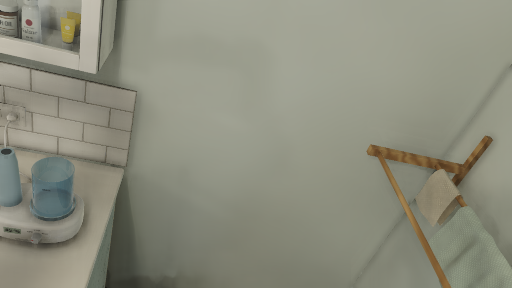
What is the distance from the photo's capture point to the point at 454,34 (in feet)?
3.74

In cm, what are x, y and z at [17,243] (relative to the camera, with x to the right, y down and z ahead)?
(-61.2, 25.5, 100.9)

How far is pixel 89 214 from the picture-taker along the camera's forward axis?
3.758ft

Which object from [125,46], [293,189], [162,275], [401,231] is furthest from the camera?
[162,275]

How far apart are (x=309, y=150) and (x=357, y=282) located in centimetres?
81.3

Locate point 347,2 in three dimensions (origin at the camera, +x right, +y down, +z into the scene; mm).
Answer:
(248, -383, 1066)

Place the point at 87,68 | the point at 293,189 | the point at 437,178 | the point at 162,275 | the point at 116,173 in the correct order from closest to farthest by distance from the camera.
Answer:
the point at 87,68, the point at 437,178, the point at 116,173, the point at 293,189, the point at 162,275

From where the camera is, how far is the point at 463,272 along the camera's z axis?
3.447 feet

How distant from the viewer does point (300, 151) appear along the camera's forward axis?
1.36 m

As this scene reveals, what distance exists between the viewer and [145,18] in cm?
105.9

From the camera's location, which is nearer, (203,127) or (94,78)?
(94,78)

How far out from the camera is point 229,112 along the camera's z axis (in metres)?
1.25

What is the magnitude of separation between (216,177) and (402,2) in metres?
0.81

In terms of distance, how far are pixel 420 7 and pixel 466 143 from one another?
20.11 inches

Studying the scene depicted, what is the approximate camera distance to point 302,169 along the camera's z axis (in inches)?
55.44

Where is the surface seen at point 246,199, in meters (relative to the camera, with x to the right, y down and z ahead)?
(-0.036, 0.209, 1.479)

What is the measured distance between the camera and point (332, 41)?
1.13 m

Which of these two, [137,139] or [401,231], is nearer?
[137,139]

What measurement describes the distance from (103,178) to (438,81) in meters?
1.11

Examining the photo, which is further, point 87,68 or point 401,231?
point 401,231

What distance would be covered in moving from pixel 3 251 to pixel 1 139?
0.43 meters

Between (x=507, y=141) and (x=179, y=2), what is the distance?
1.02m

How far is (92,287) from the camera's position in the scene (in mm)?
1251
